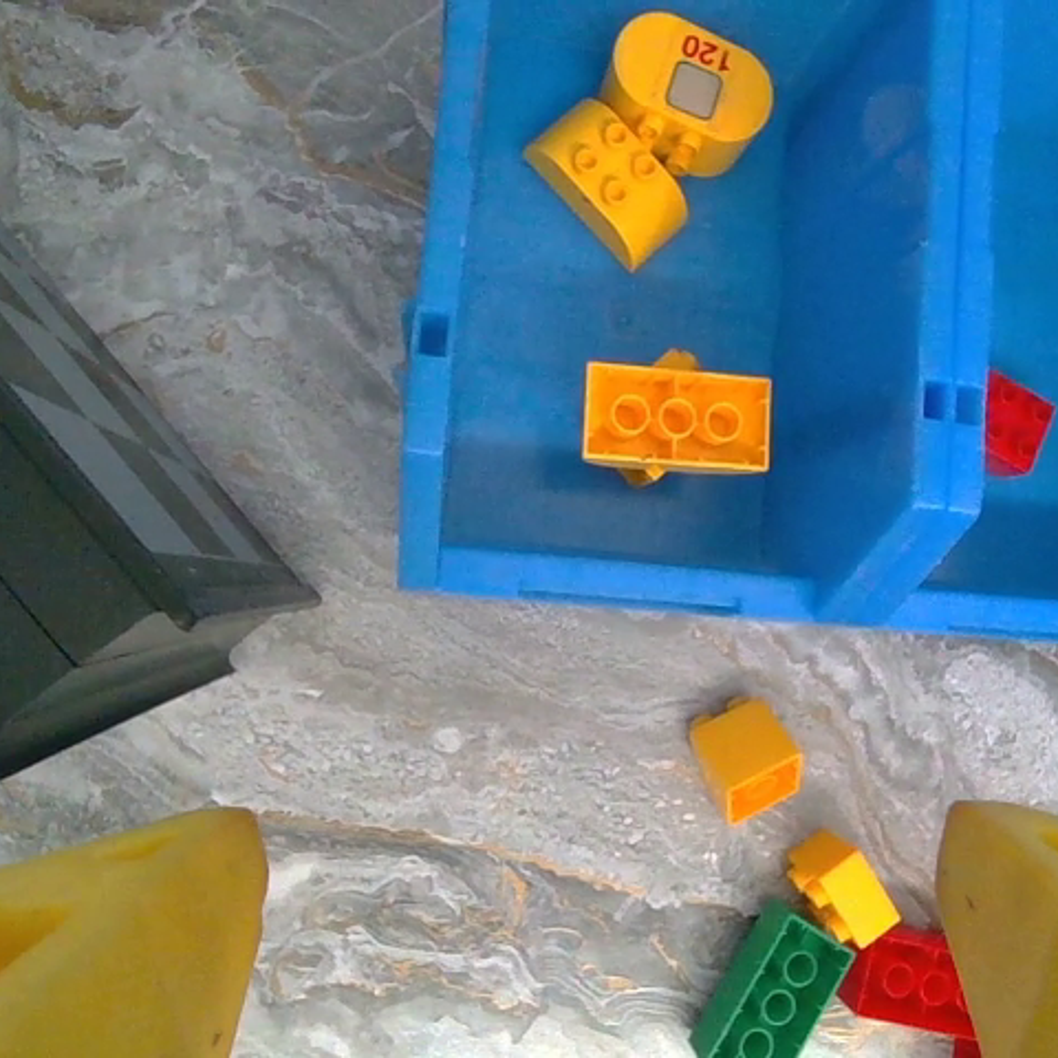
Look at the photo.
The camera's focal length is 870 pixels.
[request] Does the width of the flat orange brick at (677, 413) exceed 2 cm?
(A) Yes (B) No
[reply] A
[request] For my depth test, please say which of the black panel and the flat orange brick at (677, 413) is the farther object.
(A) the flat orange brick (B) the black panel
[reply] A
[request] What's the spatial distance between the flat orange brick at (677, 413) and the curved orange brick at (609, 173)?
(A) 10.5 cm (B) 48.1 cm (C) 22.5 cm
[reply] A
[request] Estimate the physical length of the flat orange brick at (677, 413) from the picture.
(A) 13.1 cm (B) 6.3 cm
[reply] B
